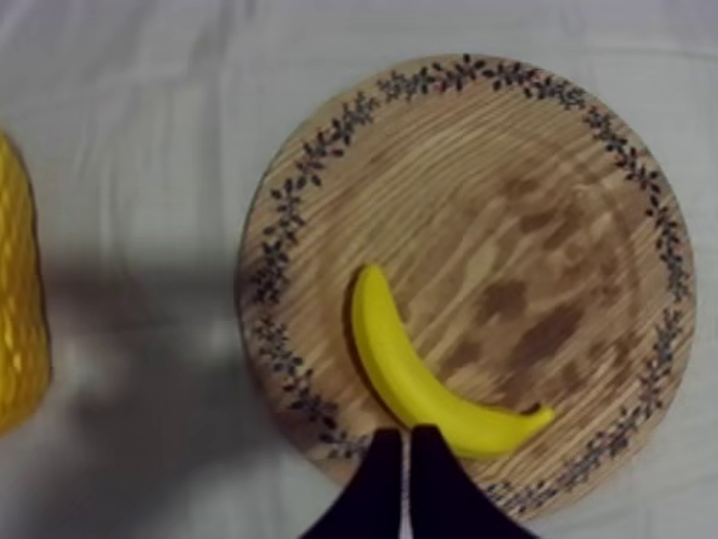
- depth to the board at pixel <515, 215>: 14 inches.
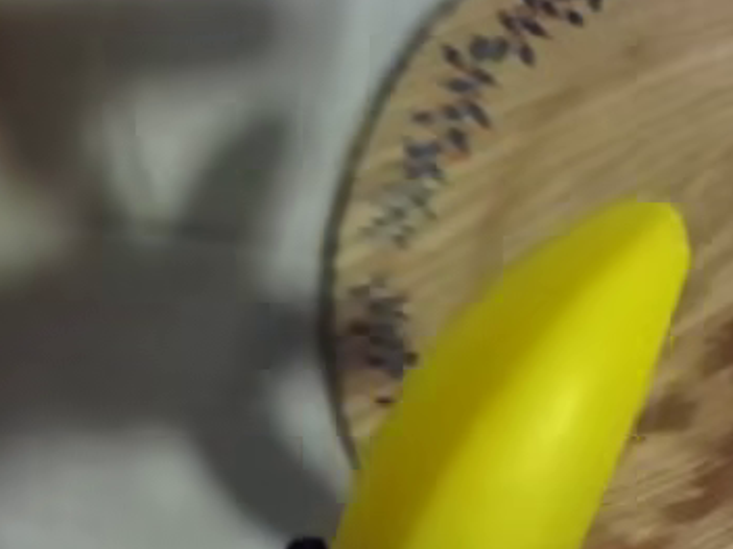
- depth to the spot at <159, 414>: 12 inches.
